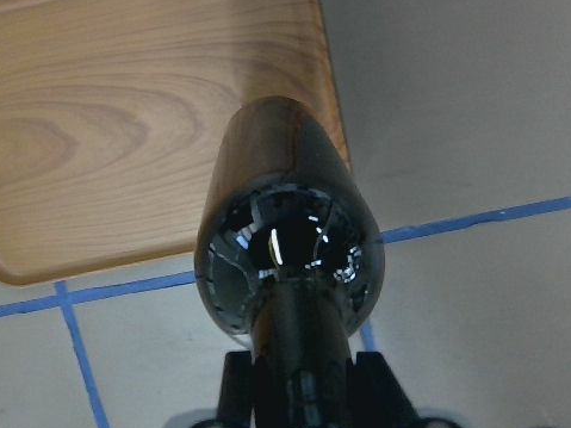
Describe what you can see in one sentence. A dark, shiny, rounded object fills the middle of the view, above a pale surface marked with blue lines and a wooden board or tray at the upper left.
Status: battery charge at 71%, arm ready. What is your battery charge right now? 71%
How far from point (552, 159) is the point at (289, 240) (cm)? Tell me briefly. Just about 32.0 cm.
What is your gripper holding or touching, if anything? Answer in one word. Unclear
